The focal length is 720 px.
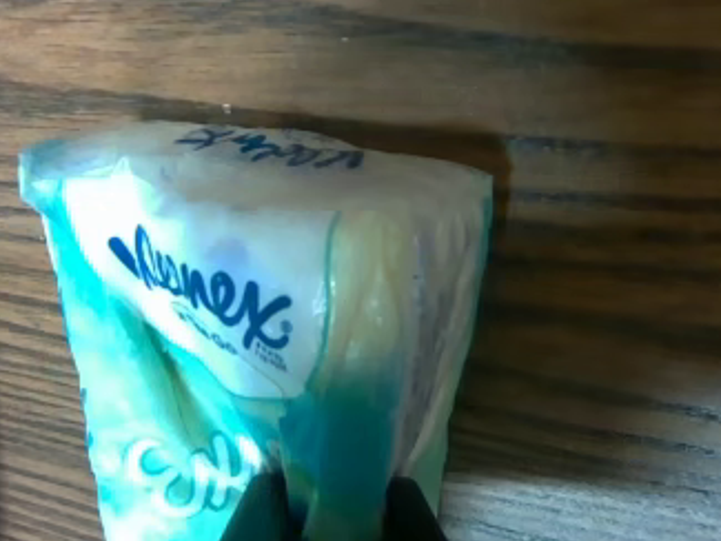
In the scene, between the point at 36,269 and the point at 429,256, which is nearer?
the point at 429,256

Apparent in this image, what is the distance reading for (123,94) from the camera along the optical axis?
100mm

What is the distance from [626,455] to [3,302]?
103 millimetres

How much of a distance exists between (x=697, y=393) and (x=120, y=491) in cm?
7.6

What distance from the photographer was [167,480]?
9.4cm

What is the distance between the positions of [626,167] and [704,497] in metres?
0.043

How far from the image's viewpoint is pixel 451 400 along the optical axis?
0.095 meters

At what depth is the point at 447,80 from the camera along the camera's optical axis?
3.26 inches

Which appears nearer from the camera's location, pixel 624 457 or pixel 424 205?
pixel 424 205

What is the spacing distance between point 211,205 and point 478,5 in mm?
37

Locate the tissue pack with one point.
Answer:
(242, 333)

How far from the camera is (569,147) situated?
0.264 ft

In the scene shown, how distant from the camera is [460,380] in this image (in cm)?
9.5

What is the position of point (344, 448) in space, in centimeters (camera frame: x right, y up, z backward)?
(-0.2, -1.7, -7.0)

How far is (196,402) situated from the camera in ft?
0.283

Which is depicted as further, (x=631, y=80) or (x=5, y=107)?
(x=5, y=107)

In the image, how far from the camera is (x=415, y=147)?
8.7 centimetres

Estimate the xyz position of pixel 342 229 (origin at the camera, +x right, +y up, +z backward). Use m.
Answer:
(-0.002, 0.004, -0.064)
